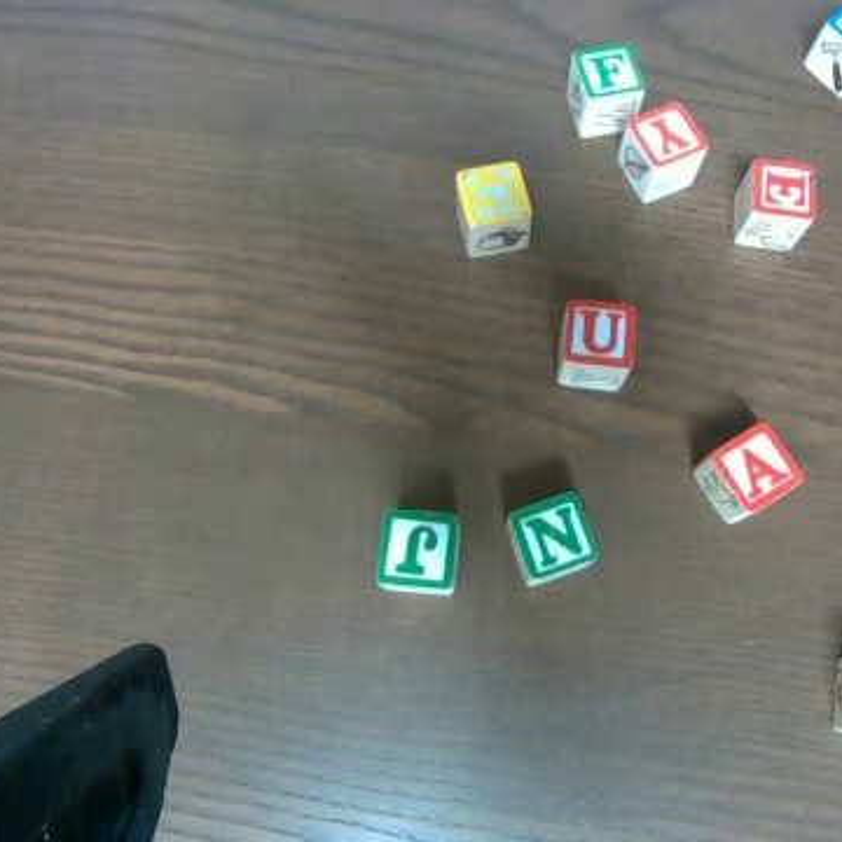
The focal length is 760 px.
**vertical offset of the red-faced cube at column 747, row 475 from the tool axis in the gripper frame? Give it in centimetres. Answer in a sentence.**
It's 8.7 centimeters down.

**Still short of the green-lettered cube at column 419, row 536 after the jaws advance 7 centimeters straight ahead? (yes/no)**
Yes.

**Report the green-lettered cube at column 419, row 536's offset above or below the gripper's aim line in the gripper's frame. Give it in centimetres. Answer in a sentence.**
Move 10.1 centimeters down.

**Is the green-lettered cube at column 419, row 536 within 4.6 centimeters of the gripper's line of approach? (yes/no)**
No.

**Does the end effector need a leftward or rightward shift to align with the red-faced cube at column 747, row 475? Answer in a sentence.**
Pretty sure it's right.

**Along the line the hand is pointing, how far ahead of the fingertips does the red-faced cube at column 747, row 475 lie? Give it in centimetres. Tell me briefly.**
Around 20.3 centimeters to go.

